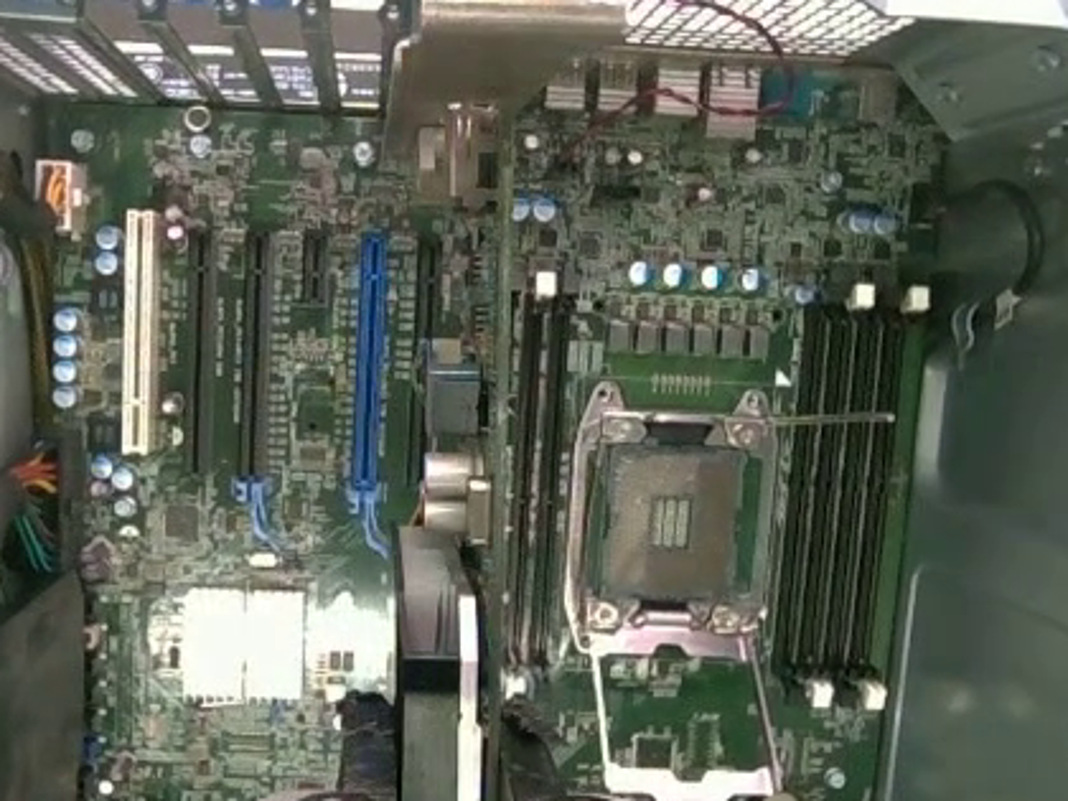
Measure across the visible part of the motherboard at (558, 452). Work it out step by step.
True size ≈ 30.6 cm
Edges: (87, 448), (909, 455)
Size in pixels = √((909 − 87)² + (455 − 448)²) = 822 px
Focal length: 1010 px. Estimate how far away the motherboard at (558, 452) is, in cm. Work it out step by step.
Distance from the camera = focal length × true size ÷ size in pixels = 1010 × 30.6 ÷ 822 = 37.6 cm
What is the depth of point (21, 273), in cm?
34.9
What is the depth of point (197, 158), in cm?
35.7
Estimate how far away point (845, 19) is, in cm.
27.3
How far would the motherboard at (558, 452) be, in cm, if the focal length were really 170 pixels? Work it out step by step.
Distance from the camera = focal length × true size ÷ size in pixels = 170 × 30.6 ÷ 822 = 6.3 cm
